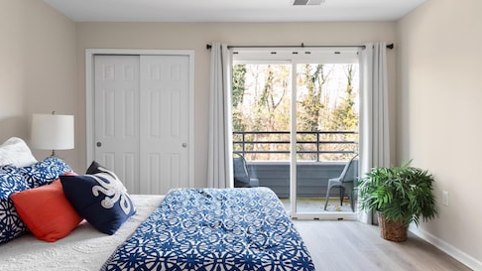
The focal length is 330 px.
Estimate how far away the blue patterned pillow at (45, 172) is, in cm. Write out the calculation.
Edge pixels: (25, 179), (66, 163)
True size ≈ 28.5 cm
Apparent size = √((66 − 25)² + (179 − 163)²) = 44 px
Distance = focal length × true size ÷ apparent size = 330 × 28.5 ÷ 44 = 213.8 cm
